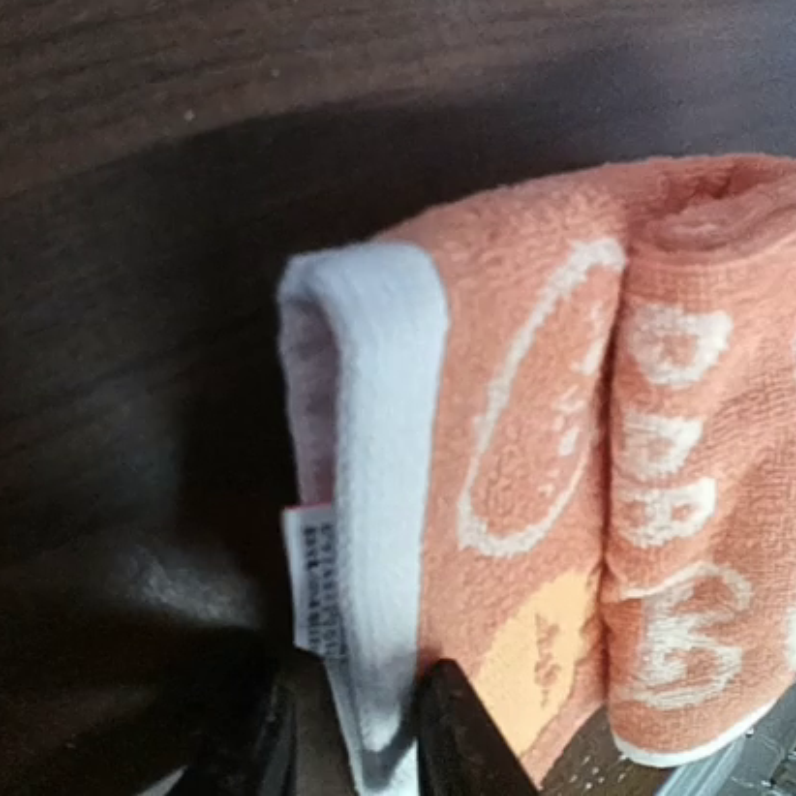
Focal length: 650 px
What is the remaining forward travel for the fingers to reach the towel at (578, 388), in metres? About 0.020 m.
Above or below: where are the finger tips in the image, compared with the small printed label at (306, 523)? In the image, the finger tips are below the small printed label at (306, 523).
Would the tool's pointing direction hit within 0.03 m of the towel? No
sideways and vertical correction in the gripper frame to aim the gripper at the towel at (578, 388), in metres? The gripper should go 0.033 m right and 0.043 m up.
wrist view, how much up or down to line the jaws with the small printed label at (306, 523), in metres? I'd say 0.038 m up.
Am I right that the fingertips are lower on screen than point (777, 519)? Yes.
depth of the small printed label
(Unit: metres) I'd estimate 0.074 m.
